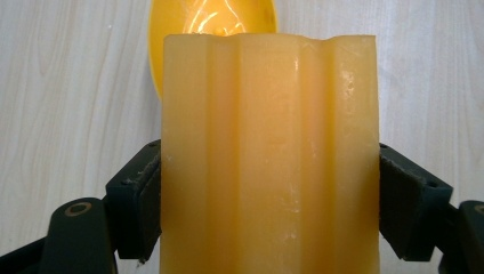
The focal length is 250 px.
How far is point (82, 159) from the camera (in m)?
0.203
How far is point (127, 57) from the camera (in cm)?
20.7
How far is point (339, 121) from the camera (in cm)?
7.5
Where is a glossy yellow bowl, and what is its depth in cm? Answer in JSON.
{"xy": [219, 17], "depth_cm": 18.8}
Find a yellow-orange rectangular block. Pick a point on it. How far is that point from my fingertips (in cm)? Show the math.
Where the fingertips would meet: at (263, 153), depth ≈ 11.4 cm
Yellow-orange rectangular block: at (269, 134), depth ≈ 7.3 cm
Forward = object depth - fingertip depth = 7.3 - 11.4 = -4.1 cm
Right of the fingertips ≈ -0.1 cm
Down from the fingertips ≈ -0.8 cm
Total distance = √(forward² + right² + down²) = √((-4.1)² + (-0.1)² + (-0.8)²) = 4.2 cm
